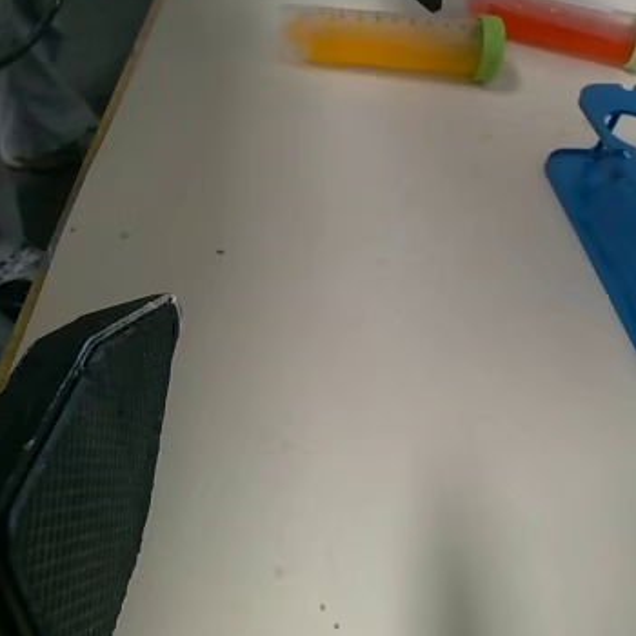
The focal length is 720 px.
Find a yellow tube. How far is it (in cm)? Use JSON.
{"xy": [329, 37], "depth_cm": 35.4}
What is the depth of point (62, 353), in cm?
7.3
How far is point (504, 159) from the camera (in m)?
0.34
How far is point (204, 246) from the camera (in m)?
0.27
